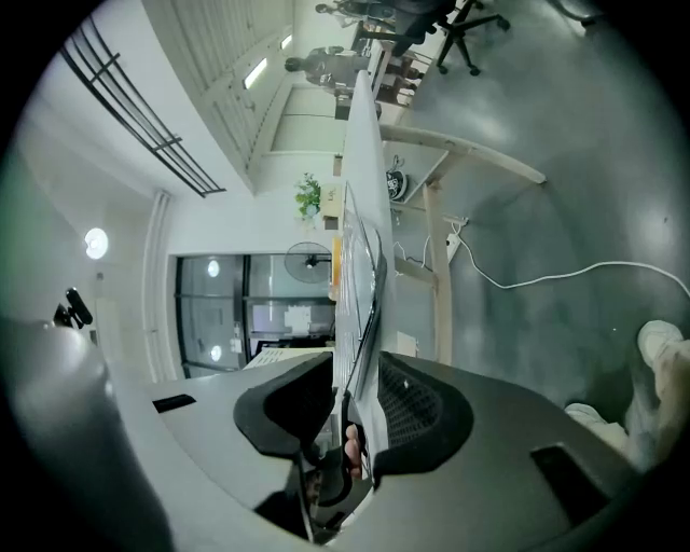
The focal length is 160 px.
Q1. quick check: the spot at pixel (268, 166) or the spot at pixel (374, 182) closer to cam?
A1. the spot at pixel (374, 182)

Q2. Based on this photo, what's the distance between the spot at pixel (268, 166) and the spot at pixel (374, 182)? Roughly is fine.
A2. 398 cm

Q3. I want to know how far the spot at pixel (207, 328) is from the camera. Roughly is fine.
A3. 272 cm

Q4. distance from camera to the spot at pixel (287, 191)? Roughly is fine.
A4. 291 cm

